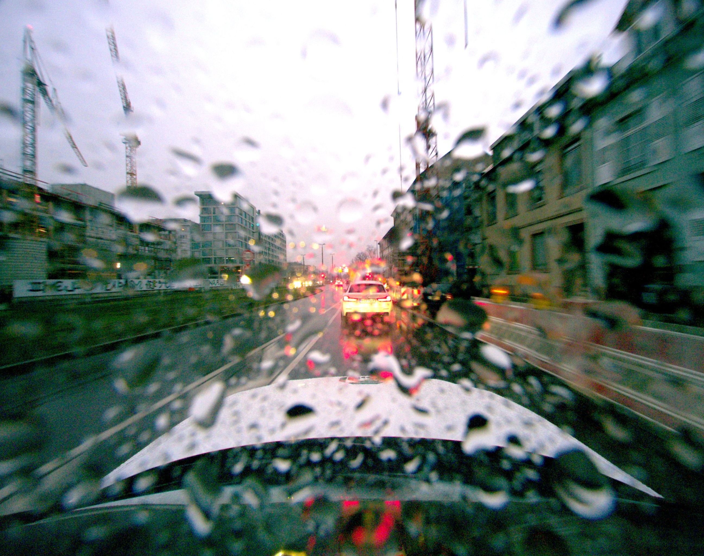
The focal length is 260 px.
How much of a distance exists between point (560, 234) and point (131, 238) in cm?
7262

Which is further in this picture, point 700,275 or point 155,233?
point 155,233

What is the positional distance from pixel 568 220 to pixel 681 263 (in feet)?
15.5

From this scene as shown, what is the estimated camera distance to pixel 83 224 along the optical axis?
45.4 meters

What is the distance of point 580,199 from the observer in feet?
38.8

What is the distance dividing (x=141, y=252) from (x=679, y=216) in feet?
250

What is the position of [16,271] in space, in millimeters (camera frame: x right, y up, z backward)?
(-41288, 532, -31980)

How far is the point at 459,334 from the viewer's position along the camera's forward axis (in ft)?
23.9

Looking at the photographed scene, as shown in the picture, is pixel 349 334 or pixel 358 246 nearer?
pixel 349 334

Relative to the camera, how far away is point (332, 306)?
835 centimetres

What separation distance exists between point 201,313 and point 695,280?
17981 mm

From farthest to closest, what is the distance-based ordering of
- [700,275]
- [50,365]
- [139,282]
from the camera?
1. [139,282]
2. [700,275]
3. [50,365]

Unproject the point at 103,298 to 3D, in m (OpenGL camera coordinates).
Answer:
(-39.64, -3.42, -41.21)

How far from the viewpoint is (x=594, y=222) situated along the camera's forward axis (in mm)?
11142

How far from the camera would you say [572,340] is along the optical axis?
3142 millimetres

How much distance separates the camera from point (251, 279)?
13.1 m

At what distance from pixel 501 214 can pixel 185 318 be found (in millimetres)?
18956

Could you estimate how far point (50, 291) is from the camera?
111 feet

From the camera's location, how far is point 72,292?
121 ft

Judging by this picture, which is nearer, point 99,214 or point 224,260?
point 224,260

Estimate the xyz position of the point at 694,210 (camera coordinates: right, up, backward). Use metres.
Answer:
(10.12, 1.96, -7.90)

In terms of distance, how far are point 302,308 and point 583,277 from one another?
13809 mm

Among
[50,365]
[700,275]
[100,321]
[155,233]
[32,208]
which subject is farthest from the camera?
[155,233]
